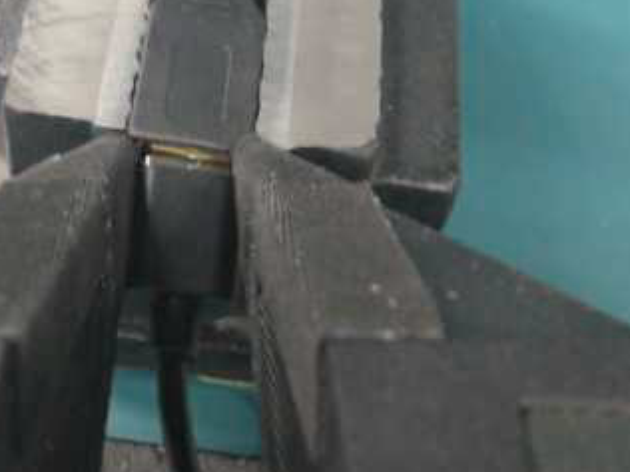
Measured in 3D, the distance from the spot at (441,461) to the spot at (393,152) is 11.2cm.
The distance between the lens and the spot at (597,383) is 8.6cm.
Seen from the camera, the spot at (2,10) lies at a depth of 17.9cm.
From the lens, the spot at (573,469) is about 7.7cm away.
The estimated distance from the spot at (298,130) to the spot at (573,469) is 10.7cm.
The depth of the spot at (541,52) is 26.3cm.
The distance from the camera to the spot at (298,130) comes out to 17.9cm.
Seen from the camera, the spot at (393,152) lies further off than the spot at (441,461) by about 10.9cm.
